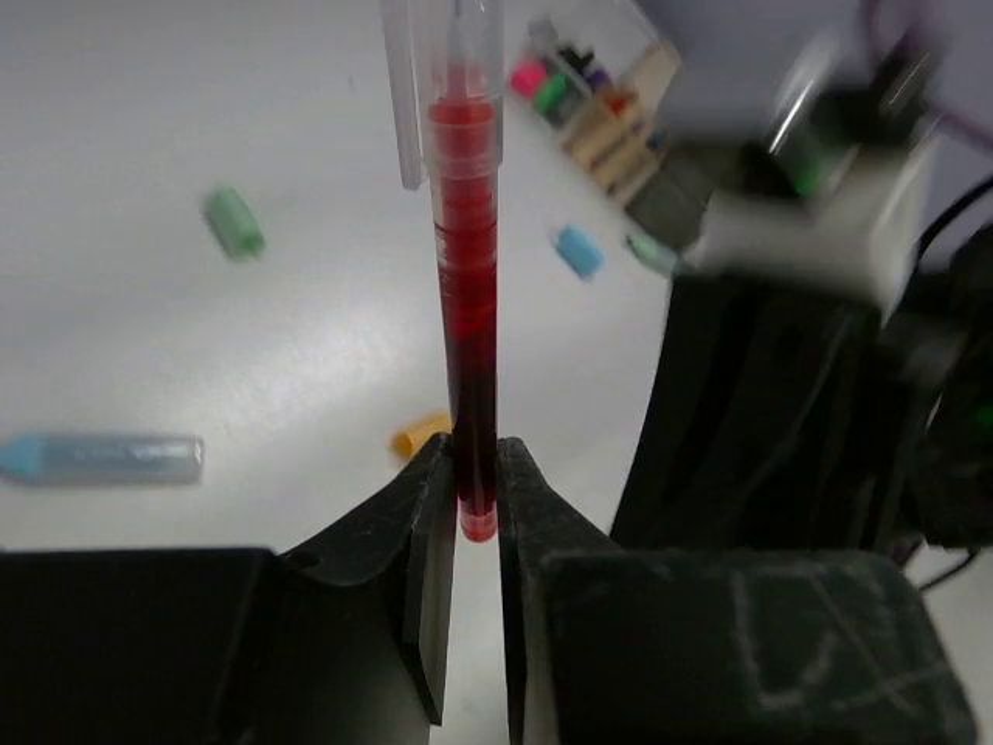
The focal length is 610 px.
As the crow flies, the pale blue highlighter near (39, 458) to the small blue eraser near (574, 244) is 15.5 inches.
Along its longest axis, the green eraser near (228, 216) measures 1.8 inches.
Side to side, the width of the green eraser near (228, 216) is about 1.0 inches.
The small blue eraser near (574, 244) sits 20.3 inches from the camera.
